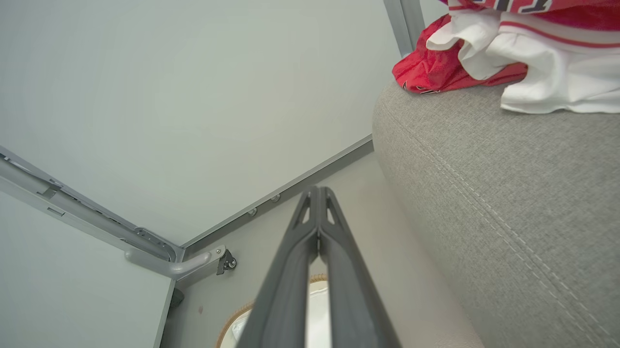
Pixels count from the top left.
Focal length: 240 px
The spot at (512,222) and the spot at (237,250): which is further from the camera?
the spot at (237,250)

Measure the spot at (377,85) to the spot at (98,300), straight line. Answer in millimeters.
900 millimetres

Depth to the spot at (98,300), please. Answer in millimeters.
559 millimetres

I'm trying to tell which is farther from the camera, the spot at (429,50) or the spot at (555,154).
the spot at (429,50)

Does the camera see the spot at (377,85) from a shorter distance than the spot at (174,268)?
yes

